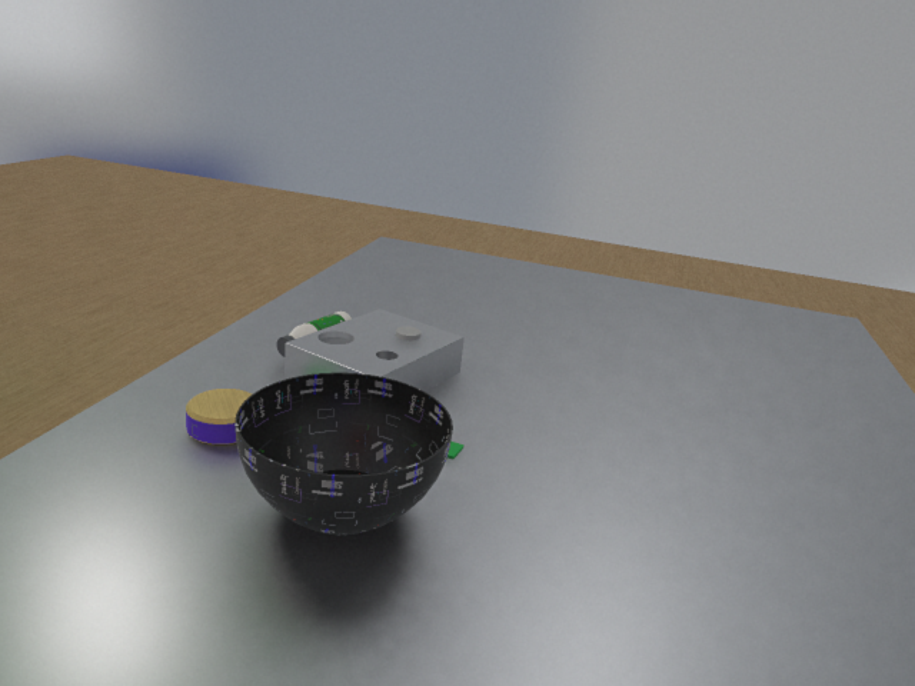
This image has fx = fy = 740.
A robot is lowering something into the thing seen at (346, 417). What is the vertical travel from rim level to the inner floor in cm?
10cm.

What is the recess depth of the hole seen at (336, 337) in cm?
1cm.

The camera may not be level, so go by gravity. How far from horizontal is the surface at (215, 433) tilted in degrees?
90°.

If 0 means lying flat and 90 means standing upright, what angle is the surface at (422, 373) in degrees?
90°.

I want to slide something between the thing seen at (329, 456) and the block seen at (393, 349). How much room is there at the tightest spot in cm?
9cm.

